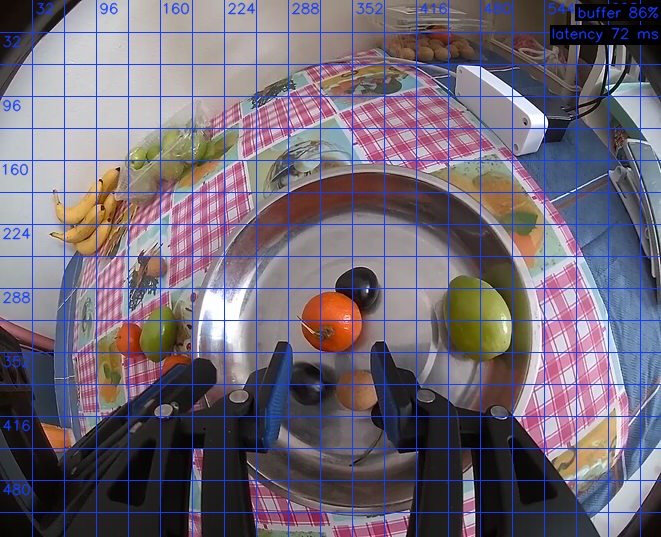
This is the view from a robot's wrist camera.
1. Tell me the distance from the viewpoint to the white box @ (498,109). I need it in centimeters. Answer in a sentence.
The scene depth at the white box @ (498,109) is 15.7 cm.
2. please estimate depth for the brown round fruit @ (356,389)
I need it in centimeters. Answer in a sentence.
The camera sees the brown round fruit @ (356,389) at a depth of 13.9 cm.
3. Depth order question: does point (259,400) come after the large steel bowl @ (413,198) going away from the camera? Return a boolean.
false
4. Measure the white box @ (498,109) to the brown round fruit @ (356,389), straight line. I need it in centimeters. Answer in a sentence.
The distance from the white box @ (498,109) to the brown round fruit @ (356,389) is 27.1 cm.
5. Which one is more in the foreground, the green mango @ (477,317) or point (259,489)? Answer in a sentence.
Of the green mango @ (477,317) and point (259,489), the lower depth value goes to the green mango @ (477,317).
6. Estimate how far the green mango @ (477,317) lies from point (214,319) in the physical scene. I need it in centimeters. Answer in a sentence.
The distance separating point (214,319) and the green mango @ (477,317) is roughly 18.2 cm.
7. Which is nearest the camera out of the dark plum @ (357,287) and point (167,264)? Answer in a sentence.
Of point (167,264) and the dark plum @ (357,287), the one nearer the lens is the dark plum @ (357,287).
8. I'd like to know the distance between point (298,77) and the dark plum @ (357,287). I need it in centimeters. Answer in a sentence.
Point (298,77) and the dark plum @ (357,287) are 37.9 cm apart.
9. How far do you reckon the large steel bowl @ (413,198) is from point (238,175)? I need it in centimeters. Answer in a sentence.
From the large steel bowl @ (413,198) to point (238,175) it is 20.1 cm.
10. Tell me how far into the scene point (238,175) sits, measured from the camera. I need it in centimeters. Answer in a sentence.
Measured from the camera, point (238,175) is 26.1 cm away.
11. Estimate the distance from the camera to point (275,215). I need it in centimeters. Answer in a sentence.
The image puts point (275,215) at a depth of 19.1 cm.
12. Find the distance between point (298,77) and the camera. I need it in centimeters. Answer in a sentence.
The scene depth at point (298,77) is 30.9 cm.
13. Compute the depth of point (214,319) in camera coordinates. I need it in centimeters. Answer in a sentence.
By my estimate, point (214,319) is 18.4 cm from the camera.
